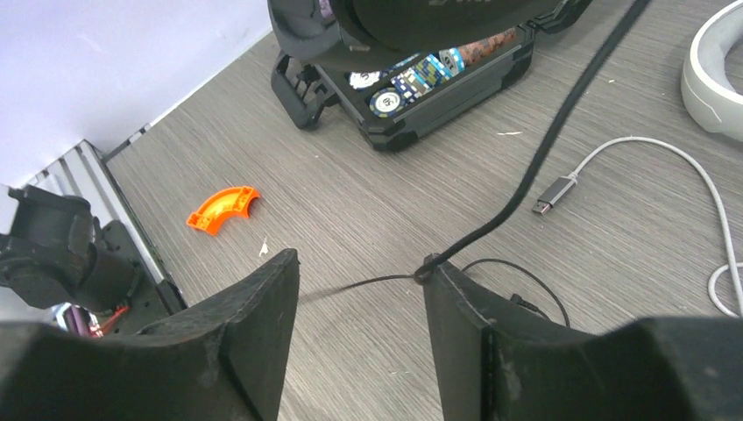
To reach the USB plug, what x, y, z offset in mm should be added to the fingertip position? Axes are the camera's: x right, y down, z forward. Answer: (186, -47, 202)
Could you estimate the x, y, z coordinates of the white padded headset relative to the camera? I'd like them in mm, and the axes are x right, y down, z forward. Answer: (294, -96, 318)
